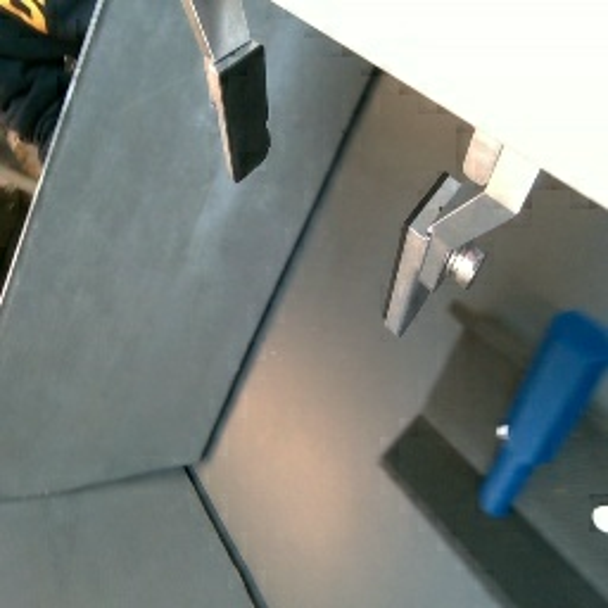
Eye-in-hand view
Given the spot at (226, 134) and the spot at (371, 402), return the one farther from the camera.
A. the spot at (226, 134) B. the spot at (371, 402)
B.
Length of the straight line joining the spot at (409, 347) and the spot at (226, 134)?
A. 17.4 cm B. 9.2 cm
A.
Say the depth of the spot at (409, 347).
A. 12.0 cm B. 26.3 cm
B.
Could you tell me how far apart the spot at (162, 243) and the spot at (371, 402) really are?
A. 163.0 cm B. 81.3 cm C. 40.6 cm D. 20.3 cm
D.
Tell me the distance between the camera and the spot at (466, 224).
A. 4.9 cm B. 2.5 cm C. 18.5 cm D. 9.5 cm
D.
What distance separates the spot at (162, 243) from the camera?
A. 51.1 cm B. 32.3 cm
B.
